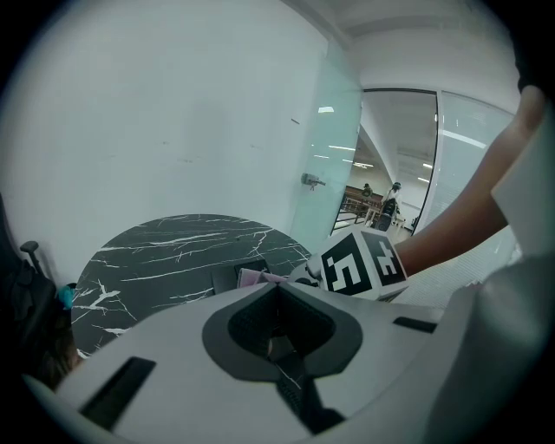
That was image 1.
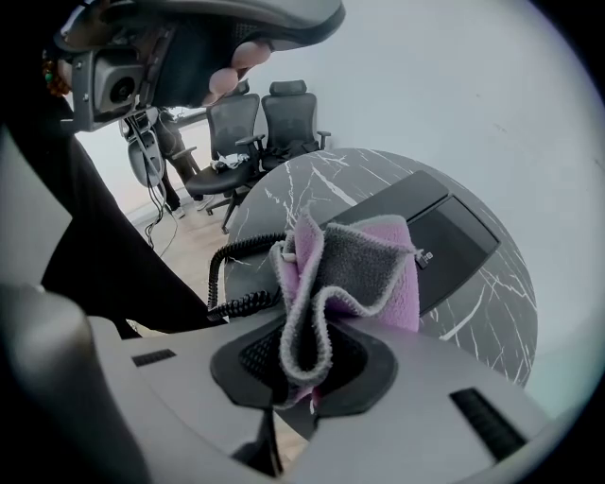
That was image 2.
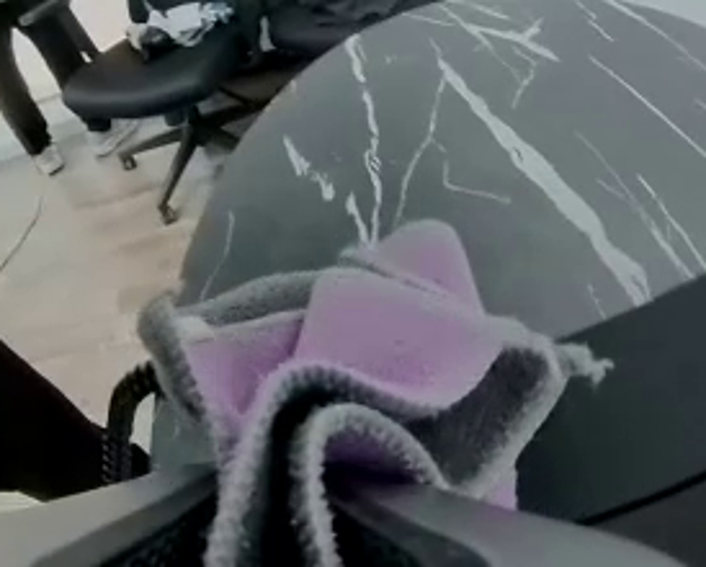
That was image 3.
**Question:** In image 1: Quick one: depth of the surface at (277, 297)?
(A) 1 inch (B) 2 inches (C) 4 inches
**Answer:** C

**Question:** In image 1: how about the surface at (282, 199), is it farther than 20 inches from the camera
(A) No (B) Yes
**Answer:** B

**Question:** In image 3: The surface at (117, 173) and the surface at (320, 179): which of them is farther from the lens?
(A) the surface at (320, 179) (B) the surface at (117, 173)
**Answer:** B

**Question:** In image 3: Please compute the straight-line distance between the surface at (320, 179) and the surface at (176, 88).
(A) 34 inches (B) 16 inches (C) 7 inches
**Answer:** A

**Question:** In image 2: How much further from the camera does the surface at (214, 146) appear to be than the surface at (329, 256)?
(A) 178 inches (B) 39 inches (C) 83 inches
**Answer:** B

